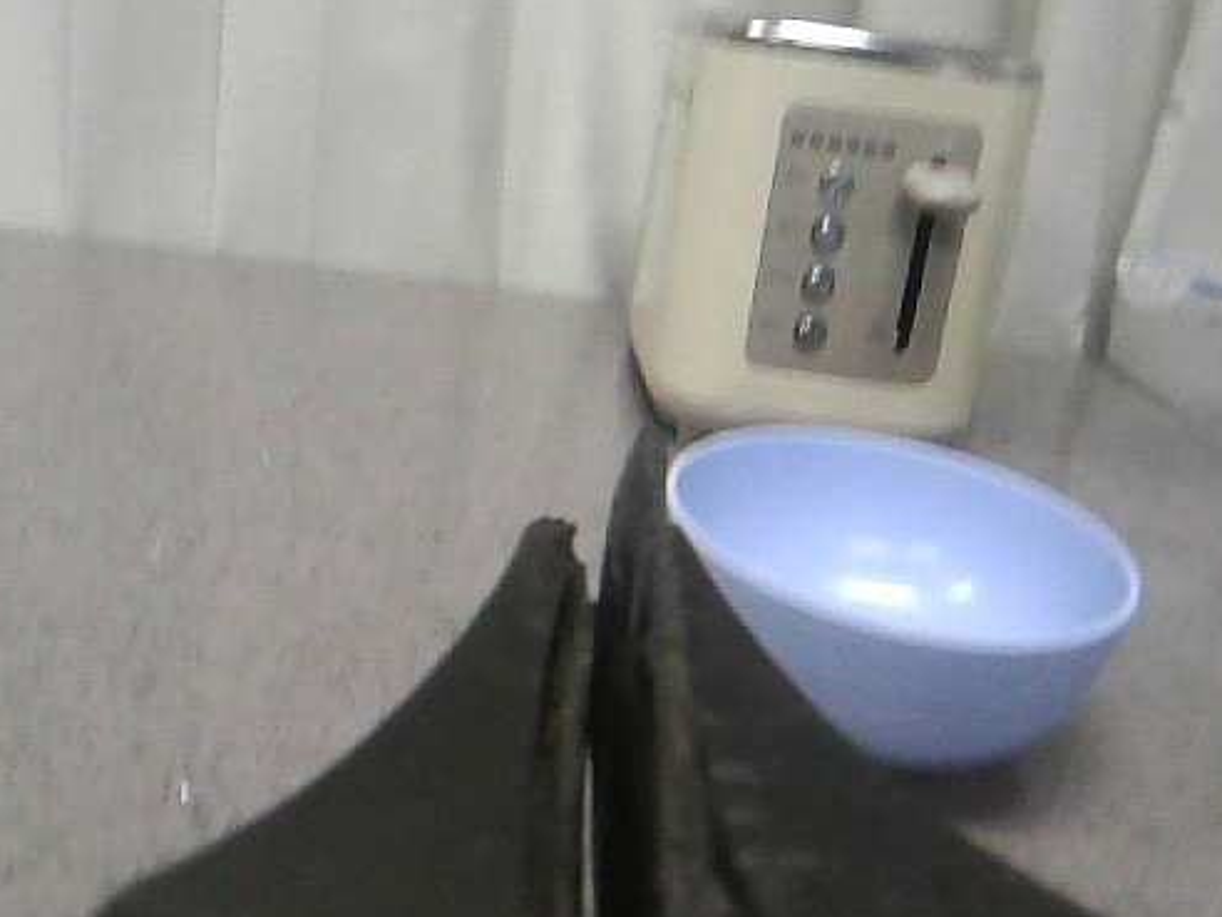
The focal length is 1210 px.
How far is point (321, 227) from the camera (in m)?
0.78
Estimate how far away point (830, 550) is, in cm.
40.7
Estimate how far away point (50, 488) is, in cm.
43.0
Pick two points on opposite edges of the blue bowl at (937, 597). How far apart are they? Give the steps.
Real size ≈ 13.2 cm
Edges: (694, 443), (1079, 700)
Size in pixels = √((1079 - 694)² + (700 - 443)²) = 463 px
